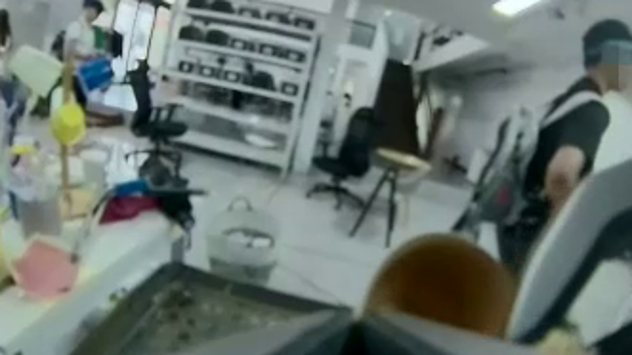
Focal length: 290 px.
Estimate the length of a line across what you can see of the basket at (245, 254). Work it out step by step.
Real size ≈ 32.8 cm
Opposite edges: (206, 237), (275, 242)
Apparent size = √((275 − 206)² + (242 − 237)²) = 69 px
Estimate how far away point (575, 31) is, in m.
2.69
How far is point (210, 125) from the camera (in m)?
3.64
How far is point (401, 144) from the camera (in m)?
4.40
